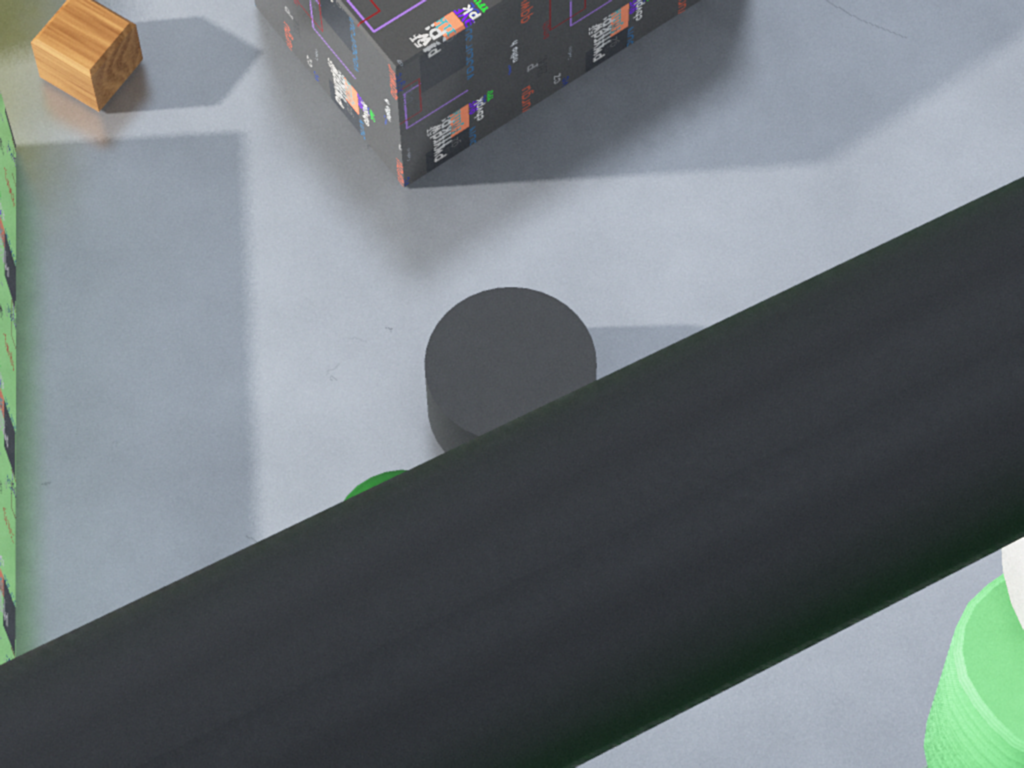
Distance of the cube at x=87, y=51 relative to the cylinder at x=502, y=361?
Options: 596 millimetres | 307 millimetres | 1158 millimetres | 158 millimetres
Answer: 158 millimetres
Pixel x=890, y=264 from pixel x=853, y=60, distance?
Options: 259 millimetres | 550 millimetres | 2470 millimetres | 1165 millimetres
Answer: 550 millimetres
What distance separates the cube at x=87, y=51 from the camera?
Options: 280 millimetres | 516 millimetres | 952 millimetres
Answer: 952 millimetres
